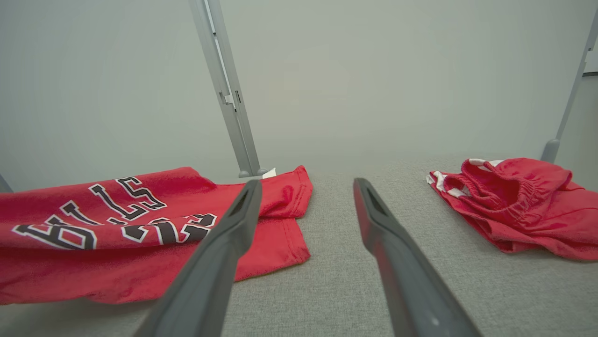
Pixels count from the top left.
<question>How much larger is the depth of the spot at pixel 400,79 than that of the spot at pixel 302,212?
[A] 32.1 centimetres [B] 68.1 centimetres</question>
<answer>A</answer>
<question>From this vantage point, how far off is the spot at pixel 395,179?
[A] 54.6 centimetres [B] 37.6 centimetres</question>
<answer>B</answer>
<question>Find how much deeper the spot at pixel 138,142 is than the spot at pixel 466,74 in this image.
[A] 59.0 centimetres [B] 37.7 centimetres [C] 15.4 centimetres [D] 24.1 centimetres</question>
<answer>C</answer>
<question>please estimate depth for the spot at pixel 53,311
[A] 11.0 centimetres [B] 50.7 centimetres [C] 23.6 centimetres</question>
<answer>C</answer>
